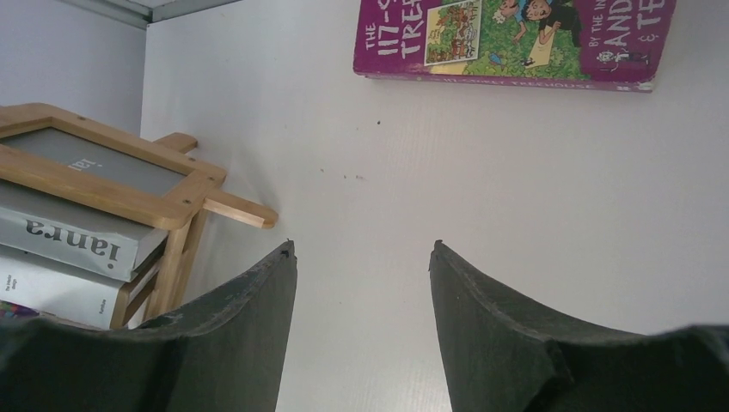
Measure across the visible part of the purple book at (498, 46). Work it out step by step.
True size: about 19.3 cm
Opposite edges: (355, 46), (663, 46)
Size in pixels = 663 - 355 = 308 px
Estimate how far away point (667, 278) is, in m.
0.196
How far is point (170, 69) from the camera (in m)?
0.518
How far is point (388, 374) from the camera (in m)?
0.305
